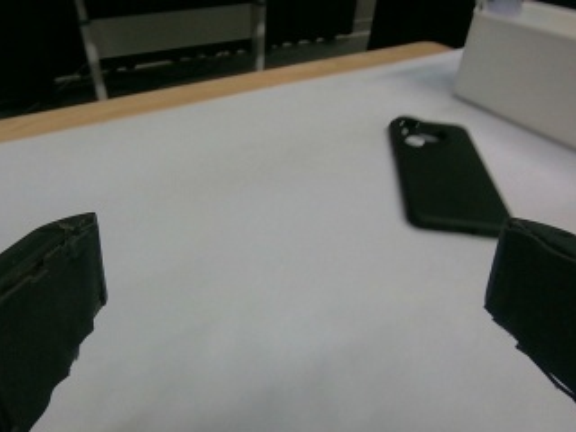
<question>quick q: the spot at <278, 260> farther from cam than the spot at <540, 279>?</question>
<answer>Yes</answer>
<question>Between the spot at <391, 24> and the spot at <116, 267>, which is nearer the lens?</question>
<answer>The closer one is the spot at <116, 267>.</answer>
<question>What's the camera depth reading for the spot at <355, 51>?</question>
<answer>That's 248.2cm.</answer>
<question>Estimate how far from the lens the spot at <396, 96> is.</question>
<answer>Around 47.8cm.</answer>
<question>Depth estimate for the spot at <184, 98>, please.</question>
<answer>About 47.8cm from the camera.</answer>
